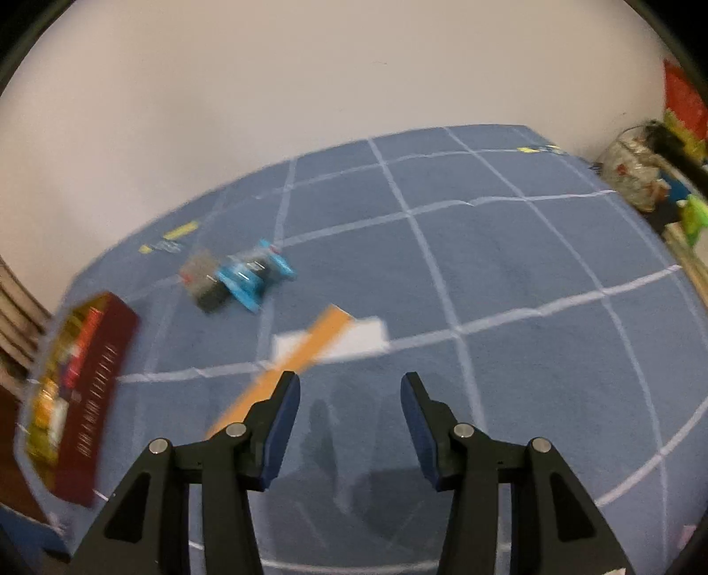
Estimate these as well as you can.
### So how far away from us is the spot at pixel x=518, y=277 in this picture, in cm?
16.3 cm

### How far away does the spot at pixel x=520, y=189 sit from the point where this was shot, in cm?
22.2 cm

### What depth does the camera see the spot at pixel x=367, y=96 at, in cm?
32.5 cm

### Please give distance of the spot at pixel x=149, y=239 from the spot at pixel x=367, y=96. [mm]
447 mm

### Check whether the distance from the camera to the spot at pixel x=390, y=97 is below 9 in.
nope

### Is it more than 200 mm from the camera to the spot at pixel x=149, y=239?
yep

